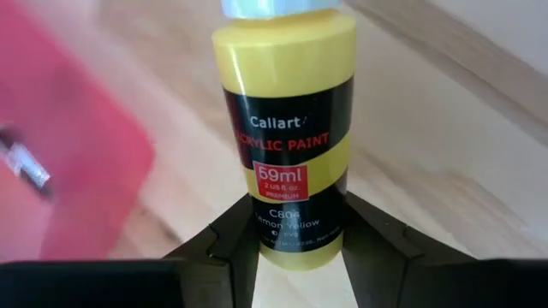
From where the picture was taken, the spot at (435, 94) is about 10.7 cm away.
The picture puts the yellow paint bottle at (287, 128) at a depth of 6.3 cm.
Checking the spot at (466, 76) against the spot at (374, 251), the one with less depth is the spot at (374, 251).
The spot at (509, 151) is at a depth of 10.1 cm.
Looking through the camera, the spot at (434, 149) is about 11.2 cm away.
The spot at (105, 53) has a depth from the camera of 18.2 cm.
